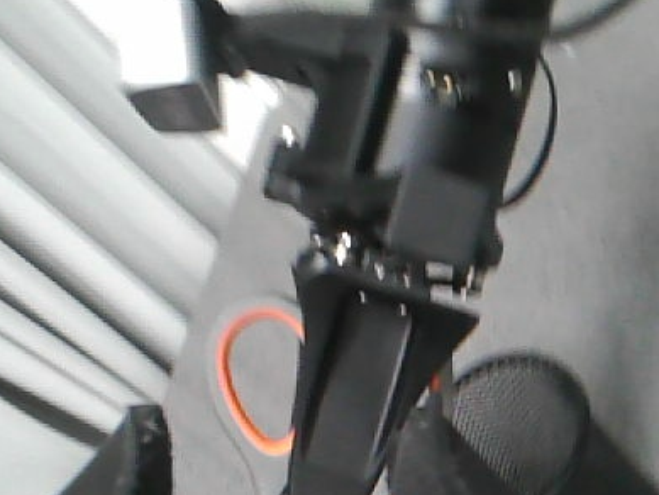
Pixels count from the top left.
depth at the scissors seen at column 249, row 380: 72.2 cm.
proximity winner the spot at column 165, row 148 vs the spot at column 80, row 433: The spot at column 80, row 433.
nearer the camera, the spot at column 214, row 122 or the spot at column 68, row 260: The spot at column 214, row 122.
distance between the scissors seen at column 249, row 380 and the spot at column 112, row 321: 20.2 cm.
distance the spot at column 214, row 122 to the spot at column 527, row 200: 42.4 cm.
